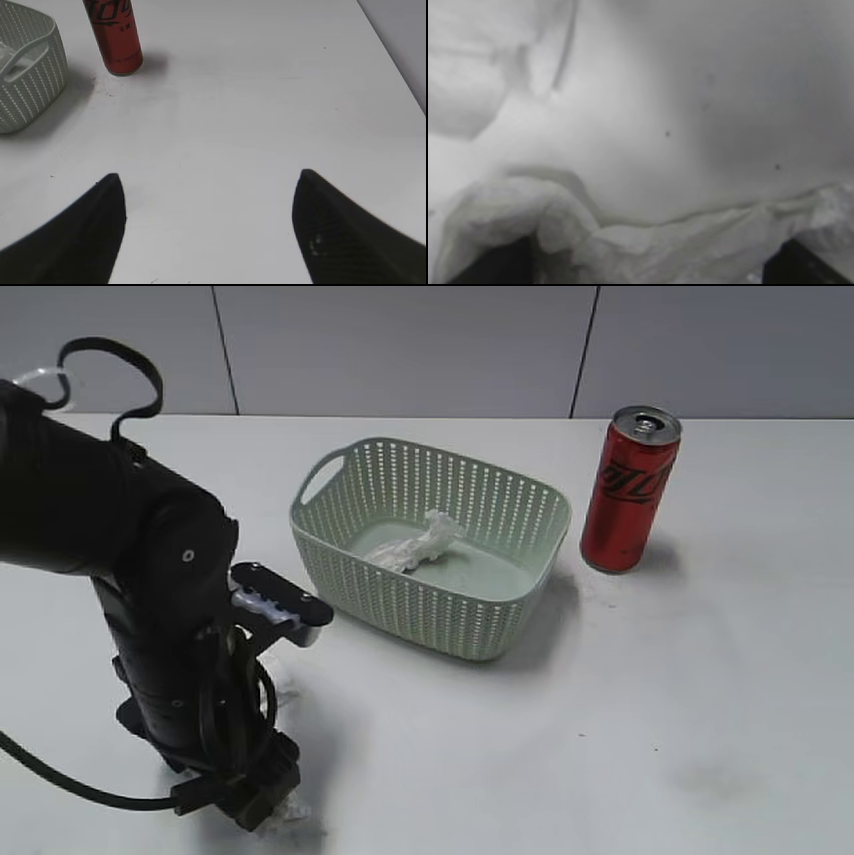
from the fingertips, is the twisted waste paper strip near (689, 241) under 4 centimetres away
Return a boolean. True
